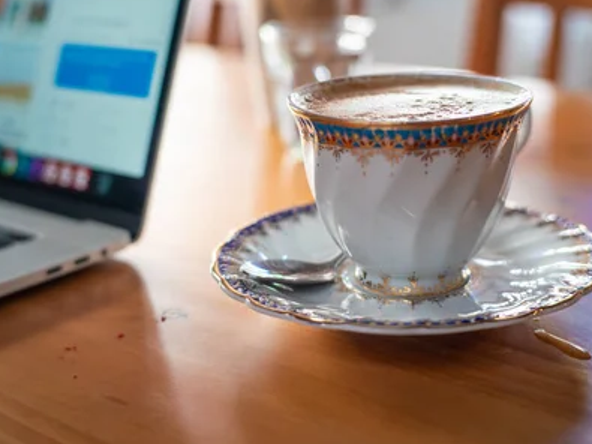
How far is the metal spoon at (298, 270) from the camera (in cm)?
44.3
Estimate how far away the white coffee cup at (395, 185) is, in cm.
40.6
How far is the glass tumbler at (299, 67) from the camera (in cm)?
79.8
